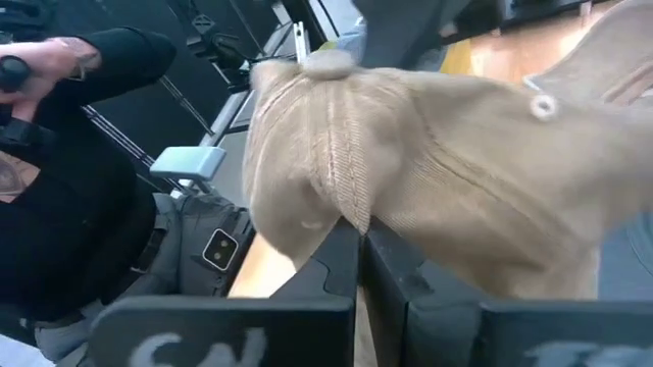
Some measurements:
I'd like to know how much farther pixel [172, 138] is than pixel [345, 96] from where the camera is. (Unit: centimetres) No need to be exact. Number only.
232
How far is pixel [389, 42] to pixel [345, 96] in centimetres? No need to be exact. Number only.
5
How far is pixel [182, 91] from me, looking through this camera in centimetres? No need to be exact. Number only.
252
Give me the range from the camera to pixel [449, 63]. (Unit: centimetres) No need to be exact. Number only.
41
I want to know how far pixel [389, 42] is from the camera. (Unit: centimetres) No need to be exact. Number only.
14
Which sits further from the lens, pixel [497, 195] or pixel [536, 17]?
pixel [536, 17]
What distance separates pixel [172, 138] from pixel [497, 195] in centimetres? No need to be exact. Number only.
262
